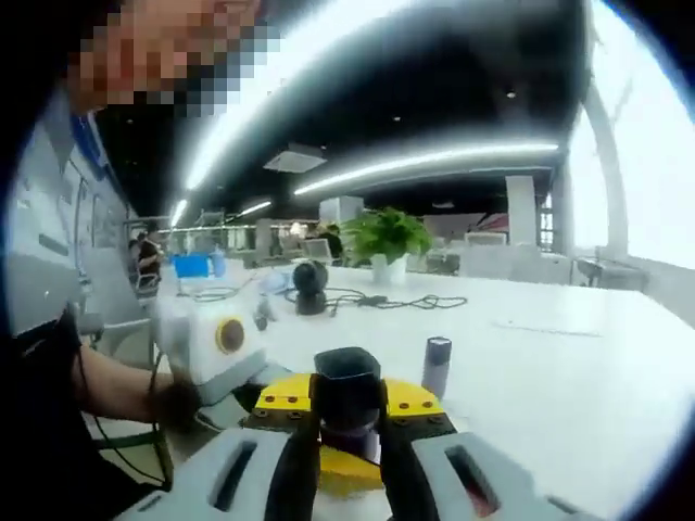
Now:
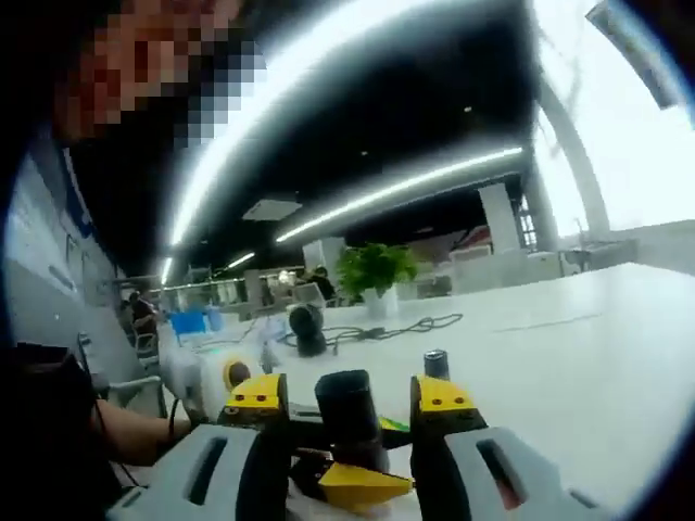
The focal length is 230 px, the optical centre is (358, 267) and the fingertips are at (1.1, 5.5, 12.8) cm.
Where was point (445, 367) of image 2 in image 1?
[447, 356]
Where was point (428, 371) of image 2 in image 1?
[429, 357]
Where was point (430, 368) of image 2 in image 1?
[432, 354]
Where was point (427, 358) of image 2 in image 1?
[431, 344]
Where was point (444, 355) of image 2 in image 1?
[449, 344]
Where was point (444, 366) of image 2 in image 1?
[446, 355]
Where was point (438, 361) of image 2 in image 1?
[441, 349]
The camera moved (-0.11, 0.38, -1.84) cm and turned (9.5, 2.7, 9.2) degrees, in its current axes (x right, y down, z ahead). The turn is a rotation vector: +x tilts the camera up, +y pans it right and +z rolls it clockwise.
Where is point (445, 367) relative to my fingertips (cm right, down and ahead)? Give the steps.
Match in image 1: (447, 356)
Lens distortion: too large to triangulate
Estimated depth ≈ 23.2 cm
Right of the camera ≈ 10.0 cm
Down from the camera ≈ 11.4 cm
Offset = (right, down, depth) − fingertips = (10.0, 11.4, 23.2) − (1.1, 5.5, 12.8) = (8.9, 5.9, 10.4) cm
Is that point where the fingertips would close? no
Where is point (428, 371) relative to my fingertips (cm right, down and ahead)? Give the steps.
Match in image 1: (429, 357)
Lens distortion: too large to triangulate
Estimated depth ≈ 23.4 cm
Right of the camera ≈ 8.0 cm
Down from the camera ≈ 11.8 cm
Offset = (right, down, depth) − fingertips = (8.0, 11.8, 23.4) − (1.1, 5.5, 12.8) = (6.9, 6.3, 10.6) cm
Is that point where the fingertips would close? no
